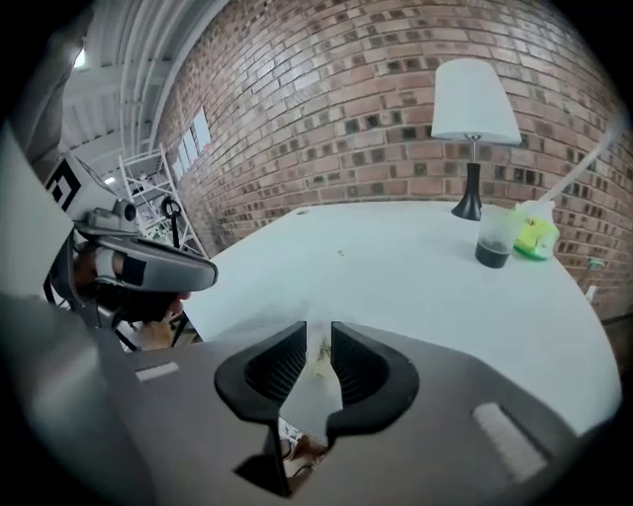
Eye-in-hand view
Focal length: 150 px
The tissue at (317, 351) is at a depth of 131 mm.
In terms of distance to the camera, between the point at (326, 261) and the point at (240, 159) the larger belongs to the point at (240, 159).
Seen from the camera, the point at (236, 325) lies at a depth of 167 mm.
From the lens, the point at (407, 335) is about 116 mm away.
